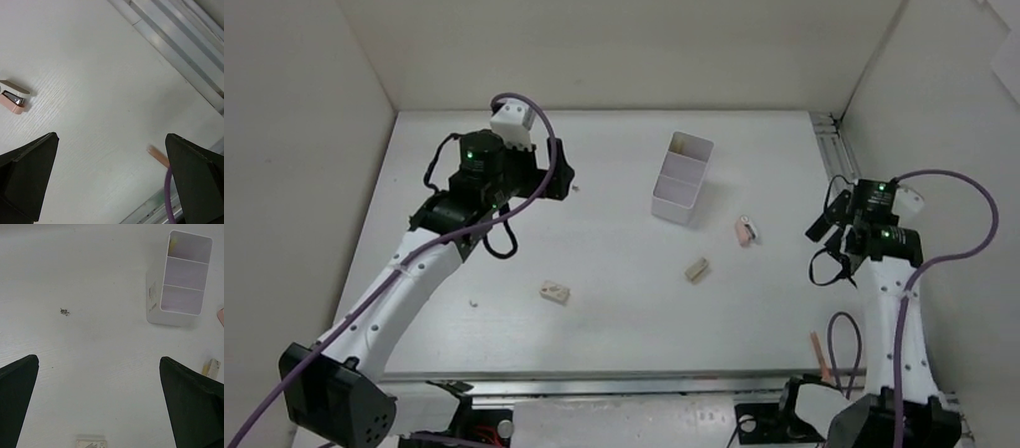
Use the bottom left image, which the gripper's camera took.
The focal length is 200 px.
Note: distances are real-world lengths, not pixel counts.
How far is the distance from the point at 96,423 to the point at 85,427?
0.070 ft

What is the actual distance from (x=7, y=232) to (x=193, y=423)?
0.55 meters

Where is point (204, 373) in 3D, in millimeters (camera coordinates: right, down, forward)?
(206, 84, 454)

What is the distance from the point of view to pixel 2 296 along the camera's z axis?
416 millimetres

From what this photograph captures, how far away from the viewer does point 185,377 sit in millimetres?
103

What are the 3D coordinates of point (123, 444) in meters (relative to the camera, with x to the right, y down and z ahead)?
(0.021, 0.205, 0.378)

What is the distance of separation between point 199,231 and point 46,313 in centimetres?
51.2

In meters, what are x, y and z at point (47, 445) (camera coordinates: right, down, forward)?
(-0.115, 0.194, 0.351)

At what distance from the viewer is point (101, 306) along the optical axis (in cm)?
45.9

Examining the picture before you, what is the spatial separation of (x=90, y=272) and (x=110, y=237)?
125 millimetres

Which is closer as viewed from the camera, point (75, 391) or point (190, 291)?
point (75, 391)

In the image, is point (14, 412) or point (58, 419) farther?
point (58, 419)

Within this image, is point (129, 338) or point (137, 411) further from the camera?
point (129, 338)

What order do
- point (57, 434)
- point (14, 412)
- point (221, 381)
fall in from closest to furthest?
point (14, 412)
point (57, 434)
point (221, 381)

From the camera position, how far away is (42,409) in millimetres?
367

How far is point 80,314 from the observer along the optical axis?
1.450ft

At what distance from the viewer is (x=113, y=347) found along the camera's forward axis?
0.43 metres

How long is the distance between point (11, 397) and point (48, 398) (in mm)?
289

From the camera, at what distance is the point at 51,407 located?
0.37 meters

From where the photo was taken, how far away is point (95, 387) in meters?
0.40

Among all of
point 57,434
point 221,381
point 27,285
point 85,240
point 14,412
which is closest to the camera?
point 14,412

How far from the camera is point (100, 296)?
466mm
